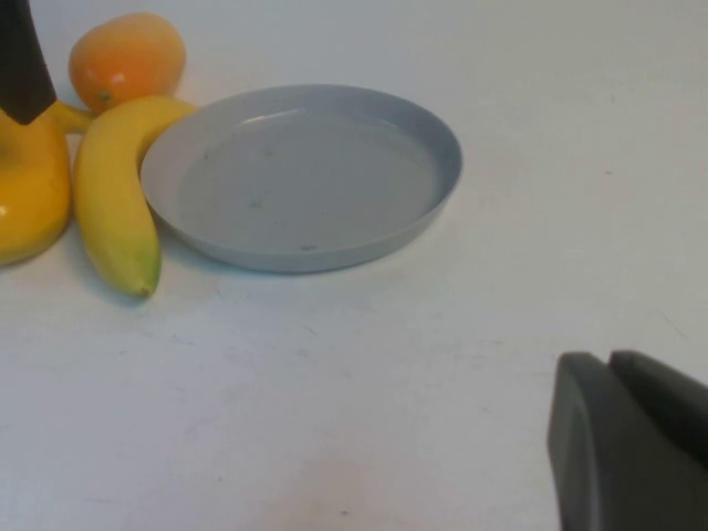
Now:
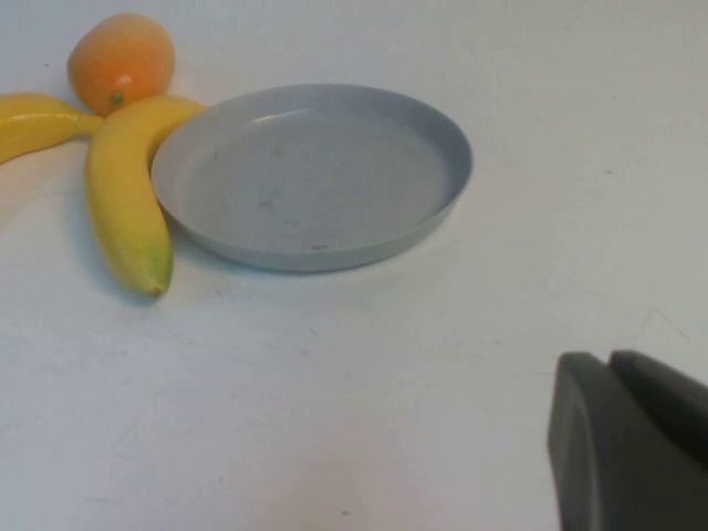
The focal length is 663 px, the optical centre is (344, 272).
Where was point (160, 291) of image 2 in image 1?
[148, 292]
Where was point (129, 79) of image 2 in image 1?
[123, 77]
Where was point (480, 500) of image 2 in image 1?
[467, 500]
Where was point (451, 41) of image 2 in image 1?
[443, 40]
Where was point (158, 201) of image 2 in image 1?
[147, 202]
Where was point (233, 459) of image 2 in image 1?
[222, 460]
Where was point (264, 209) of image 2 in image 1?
[255, 209]
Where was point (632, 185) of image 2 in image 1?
[622, 184]
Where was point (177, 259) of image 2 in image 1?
[166, 260]
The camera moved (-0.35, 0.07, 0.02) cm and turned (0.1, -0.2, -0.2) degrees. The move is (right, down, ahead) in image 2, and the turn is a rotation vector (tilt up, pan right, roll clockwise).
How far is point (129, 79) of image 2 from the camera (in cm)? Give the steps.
Match in image 1: (123, 77)
Lens distortion: small
Corrected for the turn = (123, 77) rotated by (-0.1, 0.2, 0.2) degrees = (126, 78)
Shift in x = 126 − 129 = -3 px, too small to triangulate
Depth ≈ 39.9 cm
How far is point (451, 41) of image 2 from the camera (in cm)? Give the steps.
Match in image 1: (443, 40)
Lens distortion: small
Corrected for the turn = (443, 40) rotated by (-0.1, 0.2, 0.2) degrees = (446, 42)
Shift in x = 446 − 451 = -5 px, too small to triangulate
Depth ≈ 52.3 cm
